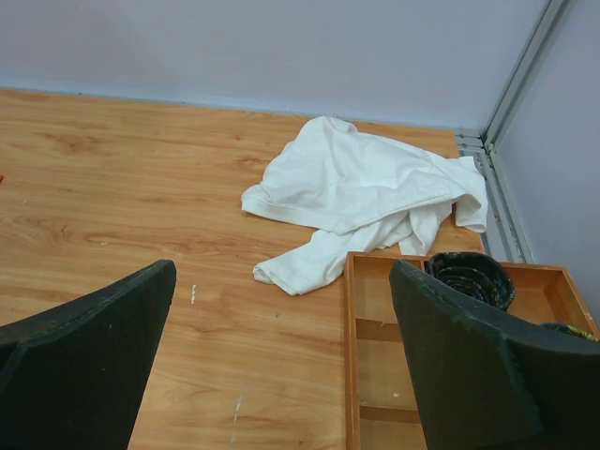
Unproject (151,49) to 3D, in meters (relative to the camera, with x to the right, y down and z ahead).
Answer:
(-0.275, -0.327, 0.681)

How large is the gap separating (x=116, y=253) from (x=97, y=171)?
185mm

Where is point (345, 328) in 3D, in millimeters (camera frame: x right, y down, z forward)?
(53, 117, 404)

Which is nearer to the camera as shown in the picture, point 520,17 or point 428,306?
point 428,306

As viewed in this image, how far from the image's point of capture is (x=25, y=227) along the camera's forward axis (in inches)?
20.15

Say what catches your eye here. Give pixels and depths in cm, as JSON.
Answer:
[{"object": "crumpled white cloth", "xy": [366, 191], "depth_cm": 51.0}, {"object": "wooden compartment tray", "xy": [352, 355], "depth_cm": 36.0}]

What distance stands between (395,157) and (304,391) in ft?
1.100

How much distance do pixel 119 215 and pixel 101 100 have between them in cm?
33.8

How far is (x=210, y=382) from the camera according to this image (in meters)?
0.381

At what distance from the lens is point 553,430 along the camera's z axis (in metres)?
0.061

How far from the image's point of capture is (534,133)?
0.577m

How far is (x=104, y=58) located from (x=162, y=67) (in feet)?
0.379

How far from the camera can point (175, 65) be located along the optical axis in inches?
27.53

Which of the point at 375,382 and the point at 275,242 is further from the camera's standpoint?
the point at 275,242

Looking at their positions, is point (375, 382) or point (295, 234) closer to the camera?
point (375, 382)

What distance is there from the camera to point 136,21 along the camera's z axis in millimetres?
645

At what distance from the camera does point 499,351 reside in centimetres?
7.3

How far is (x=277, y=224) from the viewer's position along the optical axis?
1.728ft
